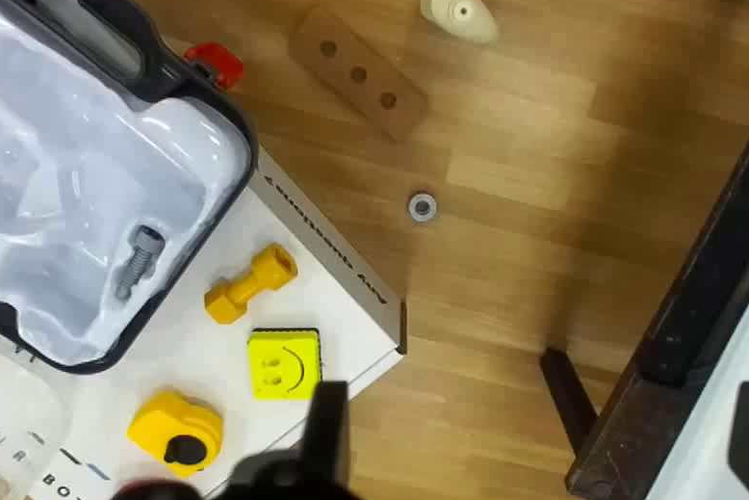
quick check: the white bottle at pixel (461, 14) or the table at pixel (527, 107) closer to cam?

The white bottle.

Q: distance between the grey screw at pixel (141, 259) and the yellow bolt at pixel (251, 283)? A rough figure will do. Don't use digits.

Three inches.

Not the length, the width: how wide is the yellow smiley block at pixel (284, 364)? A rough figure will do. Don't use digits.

Two inches.

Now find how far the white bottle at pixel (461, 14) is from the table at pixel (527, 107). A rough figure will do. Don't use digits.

Five inches.

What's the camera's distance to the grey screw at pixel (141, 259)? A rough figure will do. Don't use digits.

Nineteen inches.

